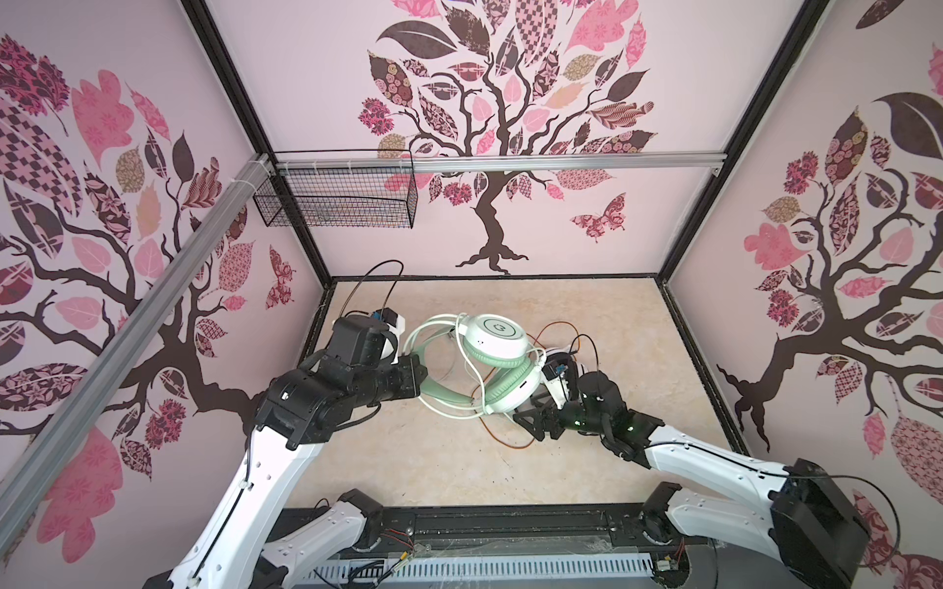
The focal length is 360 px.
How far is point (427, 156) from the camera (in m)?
0.944
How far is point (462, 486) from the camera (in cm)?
81.5
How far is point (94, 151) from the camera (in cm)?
51.7
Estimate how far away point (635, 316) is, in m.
1.137
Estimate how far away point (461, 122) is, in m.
0.878
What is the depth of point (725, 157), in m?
0.923
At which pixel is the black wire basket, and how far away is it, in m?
(375, 198), 0.807 m
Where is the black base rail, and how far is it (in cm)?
(535, 531), 76.8 cm
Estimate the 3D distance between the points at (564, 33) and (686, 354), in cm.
87.8
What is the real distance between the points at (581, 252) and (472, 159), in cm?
49.3
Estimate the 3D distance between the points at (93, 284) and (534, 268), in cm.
106.6
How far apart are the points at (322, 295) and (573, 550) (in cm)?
105.9
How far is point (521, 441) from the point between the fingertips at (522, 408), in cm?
12.9
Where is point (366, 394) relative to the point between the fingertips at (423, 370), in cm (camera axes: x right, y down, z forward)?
-5.0, 0.4, -17.1
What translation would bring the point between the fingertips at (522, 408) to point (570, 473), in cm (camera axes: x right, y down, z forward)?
11.6, 16.1, 3.2
